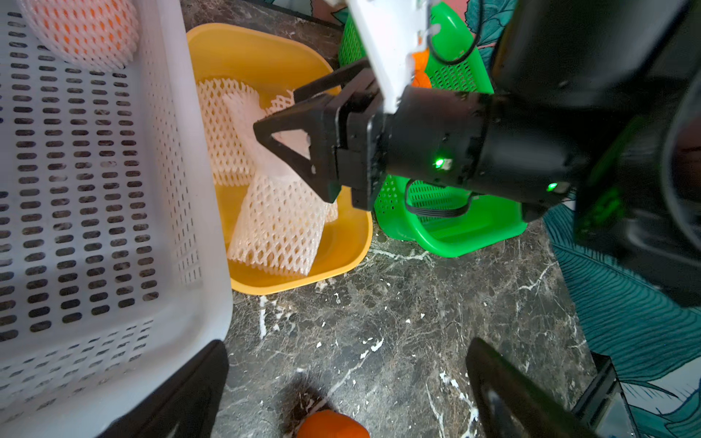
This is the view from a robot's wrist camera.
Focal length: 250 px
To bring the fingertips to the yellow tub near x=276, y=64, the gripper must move 80mm left, 102mm up and 271mm forward.
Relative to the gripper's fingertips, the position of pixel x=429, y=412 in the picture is lower.
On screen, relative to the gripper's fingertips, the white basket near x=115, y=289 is higher.
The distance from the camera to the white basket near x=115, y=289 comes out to 201mm.
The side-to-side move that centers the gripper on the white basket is 187mm left.
